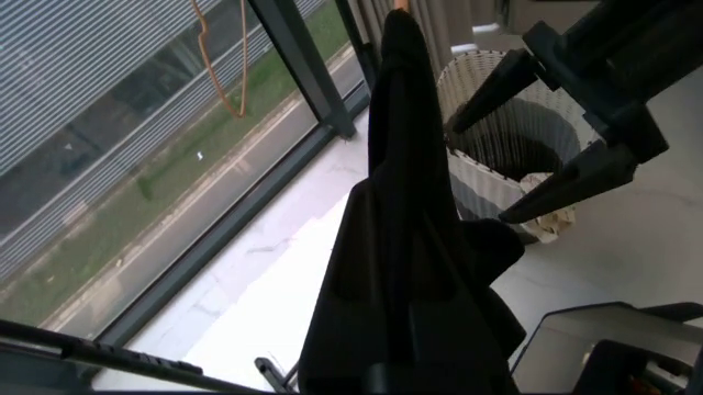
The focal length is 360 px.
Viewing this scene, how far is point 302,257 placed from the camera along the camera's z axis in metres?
1.37

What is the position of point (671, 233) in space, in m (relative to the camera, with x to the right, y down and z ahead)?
(0.932, 0.088, 1.020)

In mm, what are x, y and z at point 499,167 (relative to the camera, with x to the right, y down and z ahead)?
(538, -122, 1263)

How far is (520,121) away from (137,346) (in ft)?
5.20

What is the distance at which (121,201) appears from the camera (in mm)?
1268

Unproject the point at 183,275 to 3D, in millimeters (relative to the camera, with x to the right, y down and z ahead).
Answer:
(-661, 302, 1465)

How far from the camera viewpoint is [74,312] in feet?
4.35

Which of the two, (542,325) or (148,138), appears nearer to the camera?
(542,325)

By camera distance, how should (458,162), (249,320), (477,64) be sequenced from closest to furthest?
(458,162), (477,64), (249,320)

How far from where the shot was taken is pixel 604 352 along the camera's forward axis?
0.71m

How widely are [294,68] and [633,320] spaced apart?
4.391 feet

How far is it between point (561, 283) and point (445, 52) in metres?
1.07

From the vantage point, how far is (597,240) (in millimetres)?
1071

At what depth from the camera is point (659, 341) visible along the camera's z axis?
0.69m

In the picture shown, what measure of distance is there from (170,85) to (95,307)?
893 millimetres

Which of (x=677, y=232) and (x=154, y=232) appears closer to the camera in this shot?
(x=677, y=232)

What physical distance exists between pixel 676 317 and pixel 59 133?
1628 mm

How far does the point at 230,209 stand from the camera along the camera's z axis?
1566mm

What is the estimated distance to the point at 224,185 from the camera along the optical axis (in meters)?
1.51

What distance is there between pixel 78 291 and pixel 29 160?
1.695 feet

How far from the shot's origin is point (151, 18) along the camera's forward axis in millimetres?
1099

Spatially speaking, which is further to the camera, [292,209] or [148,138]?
[292,209]

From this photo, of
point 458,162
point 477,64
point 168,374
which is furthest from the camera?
point 477,64
